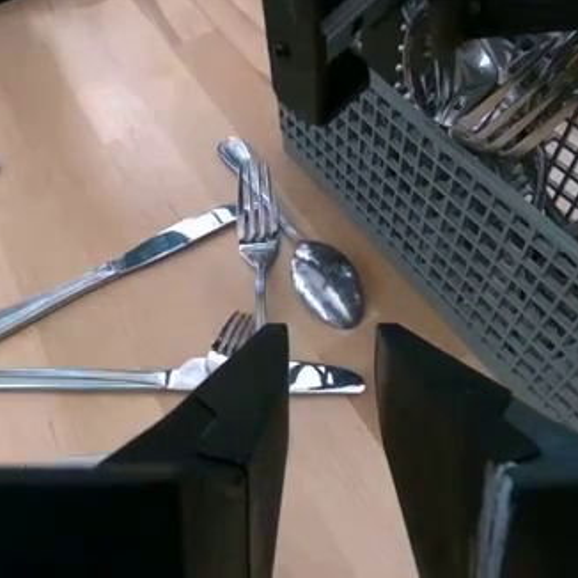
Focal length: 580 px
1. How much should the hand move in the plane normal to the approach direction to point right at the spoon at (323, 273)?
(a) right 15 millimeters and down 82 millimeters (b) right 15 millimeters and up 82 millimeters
a
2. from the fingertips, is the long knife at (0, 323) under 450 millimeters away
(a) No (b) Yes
b
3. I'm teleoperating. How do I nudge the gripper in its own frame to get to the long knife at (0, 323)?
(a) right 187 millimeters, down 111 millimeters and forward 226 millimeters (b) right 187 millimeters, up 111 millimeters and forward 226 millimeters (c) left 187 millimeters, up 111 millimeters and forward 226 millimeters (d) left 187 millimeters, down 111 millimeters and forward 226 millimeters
d
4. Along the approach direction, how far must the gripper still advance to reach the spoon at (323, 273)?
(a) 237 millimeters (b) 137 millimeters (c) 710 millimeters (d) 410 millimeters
a
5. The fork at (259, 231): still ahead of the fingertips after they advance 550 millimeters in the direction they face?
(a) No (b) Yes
a
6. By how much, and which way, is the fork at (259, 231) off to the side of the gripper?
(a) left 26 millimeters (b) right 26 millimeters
a
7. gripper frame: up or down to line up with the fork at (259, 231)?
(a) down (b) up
a
